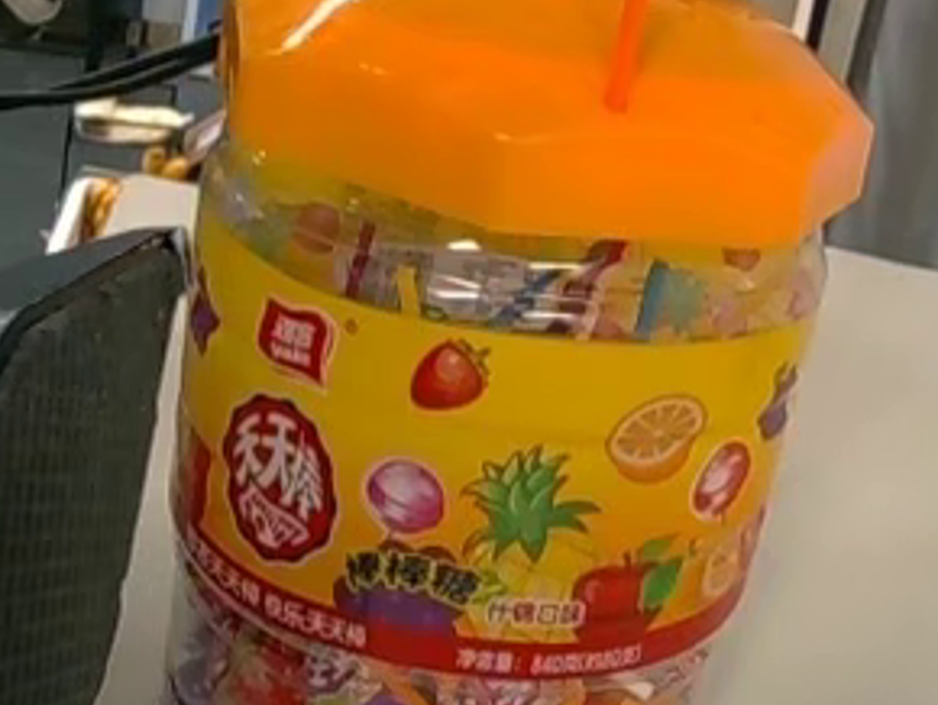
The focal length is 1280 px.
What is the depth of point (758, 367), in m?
0.250
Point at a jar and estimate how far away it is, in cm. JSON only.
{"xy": [486, 373], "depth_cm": 22.7}
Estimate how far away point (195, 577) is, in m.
0.267
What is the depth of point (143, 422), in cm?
9.3
